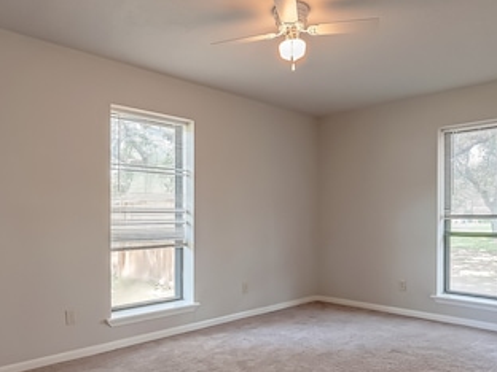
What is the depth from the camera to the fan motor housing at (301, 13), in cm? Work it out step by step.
Edges: (271, 13), (310, 13)
Actual size parallel to the image plane ≈ 24.7 cm
Size in pixels = 310 - 271 = 39 px
Focal length ≈ 460 px
Depth = focal length · actual size / size in pixels = 460 · 24.7 / 39 = 291.3 cm
